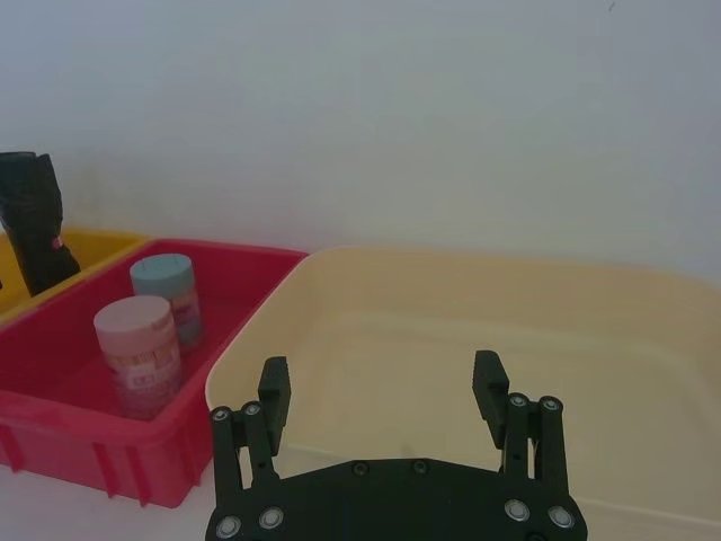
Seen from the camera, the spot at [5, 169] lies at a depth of 0.362 m.
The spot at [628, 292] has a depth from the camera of 0.386 m.
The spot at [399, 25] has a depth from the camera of 0.350 m.
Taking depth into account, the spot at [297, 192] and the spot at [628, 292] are 0.317 m apart.
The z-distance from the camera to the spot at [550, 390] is 0.356 m.
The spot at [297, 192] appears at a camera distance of 0.440 m.
